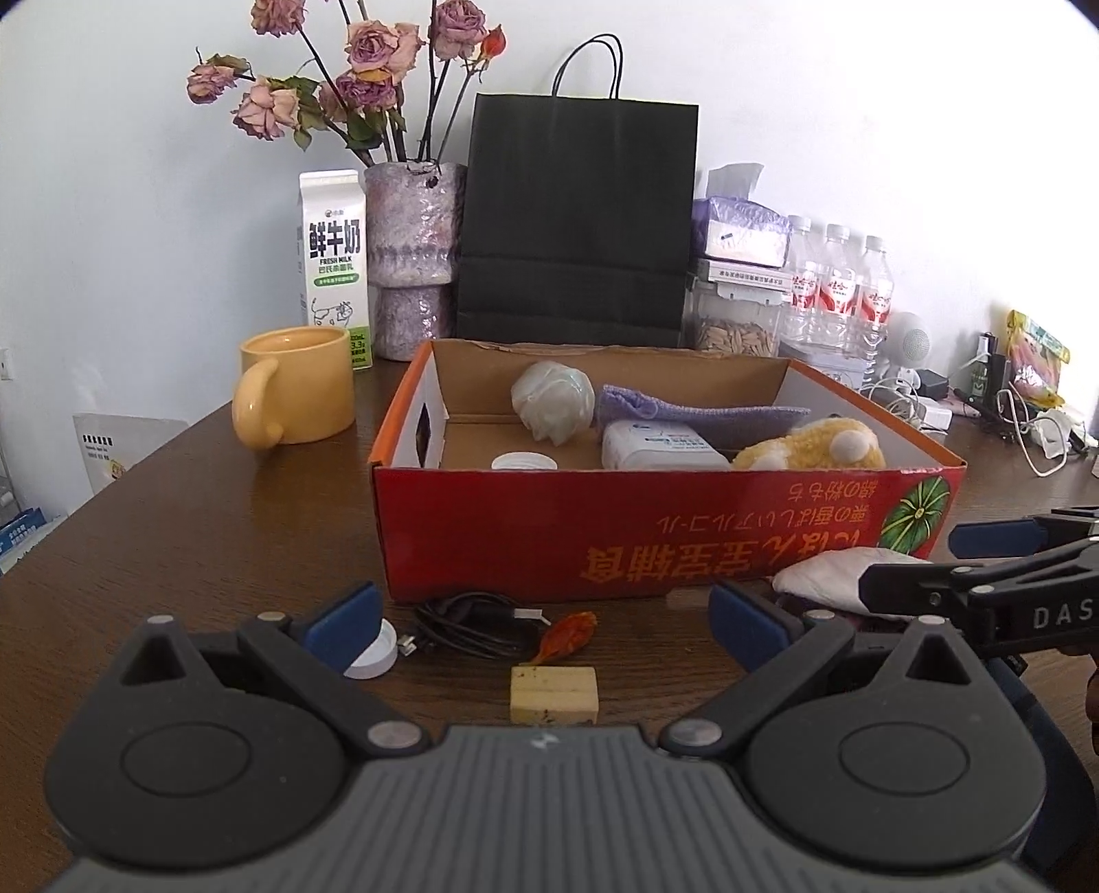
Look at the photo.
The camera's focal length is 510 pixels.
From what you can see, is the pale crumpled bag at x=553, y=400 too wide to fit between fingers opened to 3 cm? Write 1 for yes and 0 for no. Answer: 1
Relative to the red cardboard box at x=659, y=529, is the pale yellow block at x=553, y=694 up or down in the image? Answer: down
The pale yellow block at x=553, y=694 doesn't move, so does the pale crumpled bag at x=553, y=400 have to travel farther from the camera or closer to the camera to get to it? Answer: closer
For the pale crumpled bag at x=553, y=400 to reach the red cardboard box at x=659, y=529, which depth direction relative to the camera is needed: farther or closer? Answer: closer
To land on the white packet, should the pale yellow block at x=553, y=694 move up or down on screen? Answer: up
